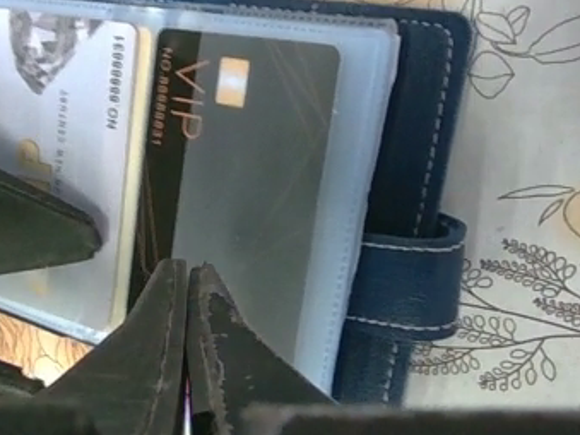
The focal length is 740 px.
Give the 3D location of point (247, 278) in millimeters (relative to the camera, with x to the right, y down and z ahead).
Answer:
(-11, 14, 178)

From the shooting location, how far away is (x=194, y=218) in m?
0.18

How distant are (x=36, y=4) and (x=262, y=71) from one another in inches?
2.94

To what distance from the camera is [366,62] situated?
15.8 cm

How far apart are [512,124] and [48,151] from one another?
0.12 meters

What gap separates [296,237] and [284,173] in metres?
0.01

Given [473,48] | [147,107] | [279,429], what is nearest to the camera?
[279,429]

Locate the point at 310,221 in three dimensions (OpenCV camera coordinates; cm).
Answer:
(0.4, 0.1, 16.8)

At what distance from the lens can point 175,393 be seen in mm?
83

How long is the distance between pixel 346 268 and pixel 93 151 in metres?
0.08

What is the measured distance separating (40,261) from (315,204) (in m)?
0.08

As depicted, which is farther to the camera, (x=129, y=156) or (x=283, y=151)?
(x=129, y=156)

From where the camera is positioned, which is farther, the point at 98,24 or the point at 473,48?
the point at 98,24

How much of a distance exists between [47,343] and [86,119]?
7.5cm

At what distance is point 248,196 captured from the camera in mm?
175

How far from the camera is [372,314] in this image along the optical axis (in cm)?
16.8

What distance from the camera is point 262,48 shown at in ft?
0.55

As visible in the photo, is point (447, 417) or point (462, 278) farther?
point (462, 278)

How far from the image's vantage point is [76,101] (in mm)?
195

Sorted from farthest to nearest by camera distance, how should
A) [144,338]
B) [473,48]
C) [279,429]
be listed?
[473,48] > [144,338] > [279,429]

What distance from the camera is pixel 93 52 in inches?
7.48

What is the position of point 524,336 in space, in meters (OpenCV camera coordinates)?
(0.050, 0.026, 0.169)

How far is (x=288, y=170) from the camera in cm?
16.9
